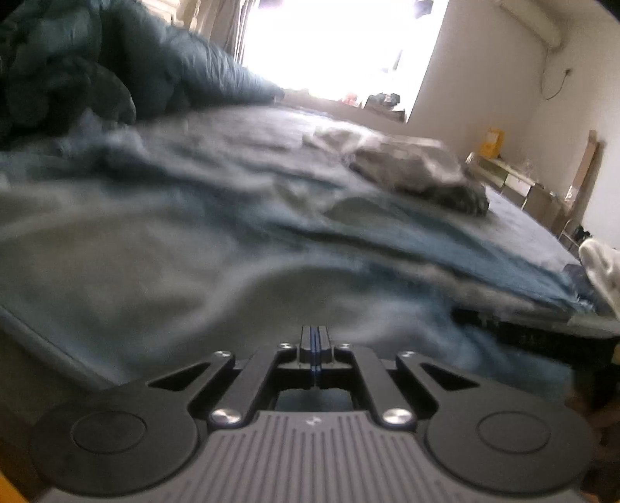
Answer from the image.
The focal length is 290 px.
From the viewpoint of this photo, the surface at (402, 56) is 84 in away.
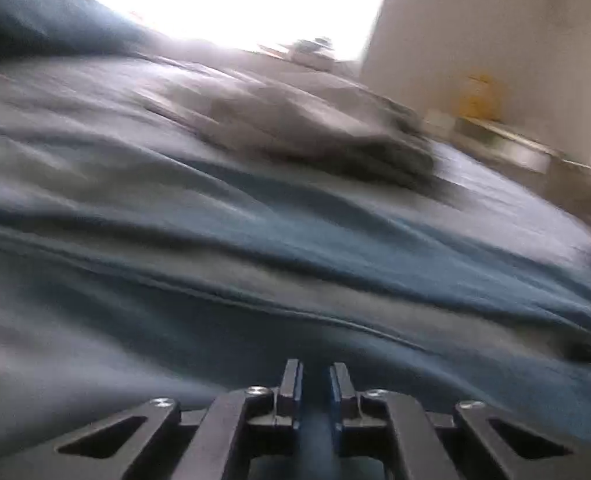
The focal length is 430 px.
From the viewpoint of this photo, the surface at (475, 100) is 87 in away.
